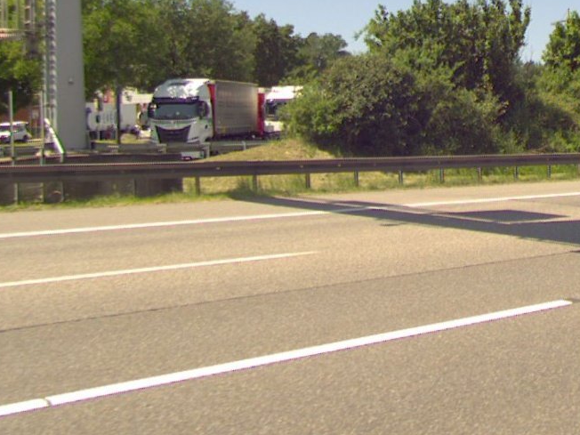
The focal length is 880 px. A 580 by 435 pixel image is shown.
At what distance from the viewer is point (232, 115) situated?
47.6 metres

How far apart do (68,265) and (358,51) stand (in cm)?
2223

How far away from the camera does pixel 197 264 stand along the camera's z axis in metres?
9.56

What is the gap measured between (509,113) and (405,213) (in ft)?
61.4

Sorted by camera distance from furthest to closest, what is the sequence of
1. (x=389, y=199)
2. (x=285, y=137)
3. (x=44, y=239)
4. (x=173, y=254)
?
1. (x=285, y=137)
2. (x=389, y=199)
3. (x=44, y=239)
4. (x=173, y=254)

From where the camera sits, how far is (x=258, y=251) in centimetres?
1048

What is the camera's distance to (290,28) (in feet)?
253

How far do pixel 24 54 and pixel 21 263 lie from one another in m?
9.24

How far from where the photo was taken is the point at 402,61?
28597 mm

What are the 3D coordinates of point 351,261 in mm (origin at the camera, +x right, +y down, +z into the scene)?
(673, 446, 9506)

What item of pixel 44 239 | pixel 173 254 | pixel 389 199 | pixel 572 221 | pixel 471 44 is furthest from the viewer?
pixel 471 44

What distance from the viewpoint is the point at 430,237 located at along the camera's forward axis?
37.1 ft

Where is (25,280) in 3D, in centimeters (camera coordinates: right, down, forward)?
(-241, 54, 875)

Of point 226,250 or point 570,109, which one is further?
point 570,109

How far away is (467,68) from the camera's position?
3153cm

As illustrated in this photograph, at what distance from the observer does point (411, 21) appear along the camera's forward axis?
1216 inches

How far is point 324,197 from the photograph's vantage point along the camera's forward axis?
18.2 metres

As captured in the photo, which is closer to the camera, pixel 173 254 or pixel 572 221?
pixel 173 254

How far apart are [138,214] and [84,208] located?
1.57 m

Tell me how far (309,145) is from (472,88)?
7427mm

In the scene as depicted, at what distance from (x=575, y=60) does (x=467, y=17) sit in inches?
286

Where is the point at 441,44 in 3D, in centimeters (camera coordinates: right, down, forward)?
(554, -608, 3157)

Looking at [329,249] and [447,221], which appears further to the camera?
[447,221]
